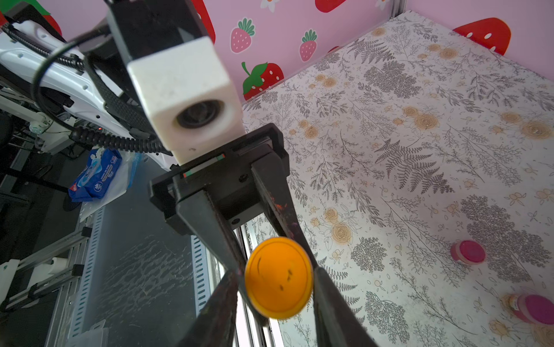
**How wide must the gripper open to fit around the orange lid at x=278, y=282?
A) 3.1 centimeters
B) 5.0 centimeters**
A) 3.1 centimeters

**Compute the depth of the orange lid at x=278, y=282 in camera coordinates.
A) 14.4 centimeters
B) 8.4 centimeters
C) 24.7 centimeters**
B) 8.4 centimeters

